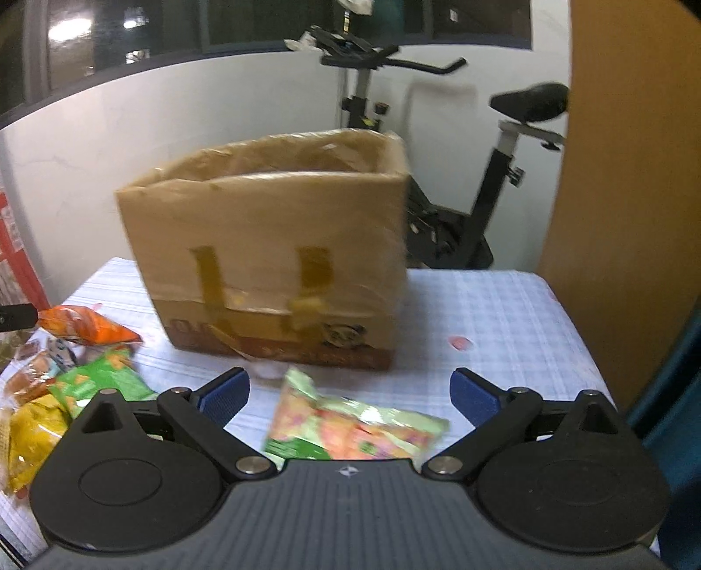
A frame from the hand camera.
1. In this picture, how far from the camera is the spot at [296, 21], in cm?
around 128cm
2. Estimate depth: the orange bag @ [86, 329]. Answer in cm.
around 33cm
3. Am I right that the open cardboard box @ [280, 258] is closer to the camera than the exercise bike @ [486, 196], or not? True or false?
true
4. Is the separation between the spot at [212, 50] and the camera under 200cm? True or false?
true
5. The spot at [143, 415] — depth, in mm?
around 75mm
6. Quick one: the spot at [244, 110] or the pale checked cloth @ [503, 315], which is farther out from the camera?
the spot at [244, 110]
